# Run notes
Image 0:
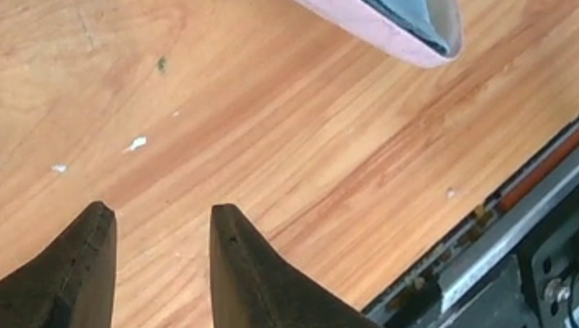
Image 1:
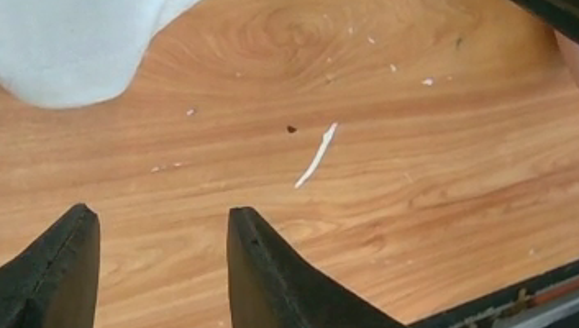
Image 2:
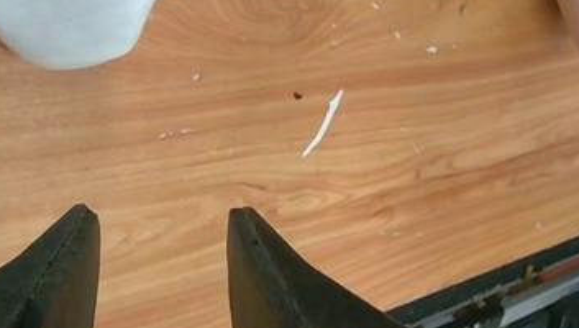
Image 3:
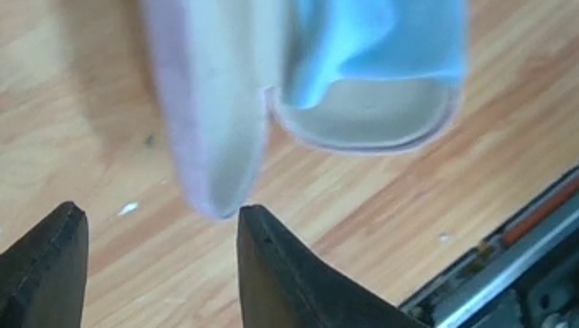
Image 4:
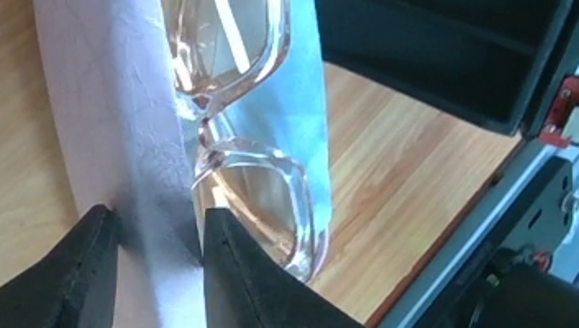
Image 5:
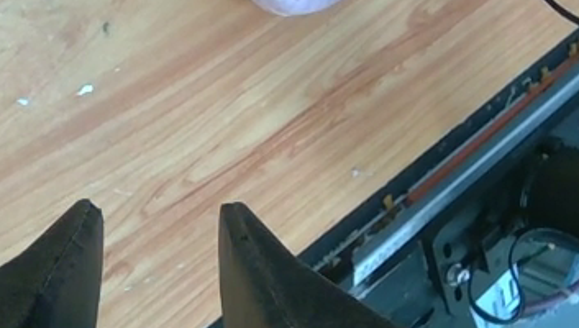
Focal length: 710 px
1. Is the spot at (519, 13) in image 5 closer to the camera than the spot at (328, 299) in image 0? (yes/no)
No
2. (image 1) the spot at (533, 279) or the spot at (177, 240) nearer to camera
The spot at (177, 240)
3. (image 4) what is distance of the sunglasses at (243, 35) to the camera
18.0 cm
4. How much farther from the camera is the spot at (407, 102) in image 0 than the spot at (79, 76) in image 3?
7.9 cm
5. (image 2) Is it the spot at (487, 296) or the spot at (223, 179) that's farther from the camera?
The spot at (487, 296)
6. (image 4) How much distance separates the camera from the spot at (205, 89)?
18.1 cm
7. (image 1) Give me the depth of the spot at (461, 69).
37.0 cm
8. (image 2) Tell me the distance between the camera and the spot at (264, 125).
29.9 cm
